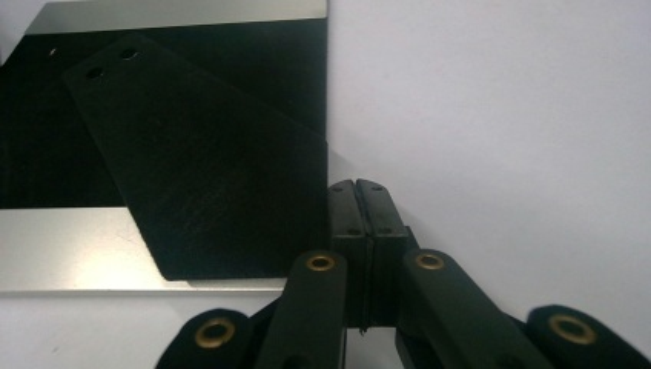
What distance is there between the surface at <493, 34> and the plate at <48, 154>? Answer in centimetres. 19.5
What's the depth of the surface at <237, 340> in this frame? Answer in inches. 2.1
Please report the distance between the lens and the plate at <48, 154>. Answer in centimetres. 12.0
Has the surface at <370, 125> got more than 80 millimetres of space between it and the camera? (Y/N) Y.
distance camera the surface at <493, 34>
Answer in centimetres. 15.9
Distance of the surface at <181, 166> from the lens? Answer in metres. 0.105
